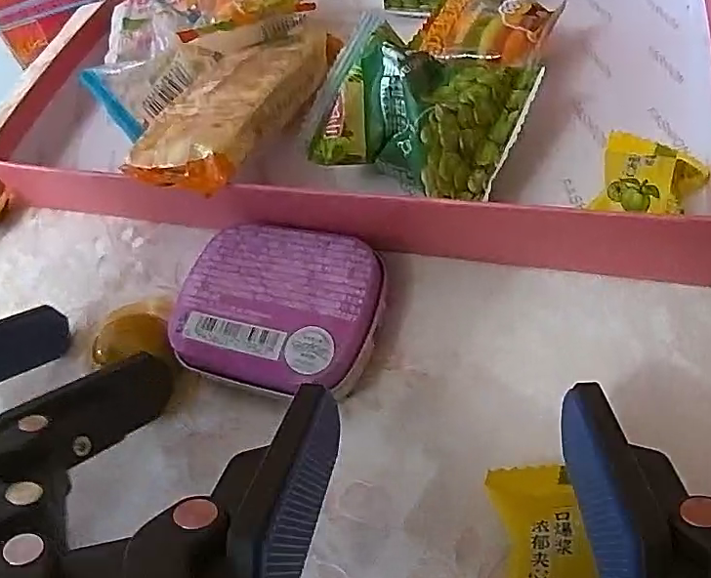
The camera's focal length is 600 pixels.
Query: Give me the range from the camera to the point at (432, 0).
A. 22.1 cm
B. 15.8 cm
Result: A. 22.1 cm
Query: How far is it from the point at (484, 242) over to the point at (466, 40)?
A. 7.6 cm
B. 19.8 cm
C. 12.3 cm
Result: A. 7.6 cm
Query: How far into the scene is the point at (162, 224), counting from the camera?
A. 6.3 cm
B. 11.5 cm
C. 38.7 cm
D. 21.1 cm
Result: D. 21.1 cm
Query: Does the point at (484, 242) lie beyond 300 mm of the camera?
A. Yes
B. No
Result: B. No
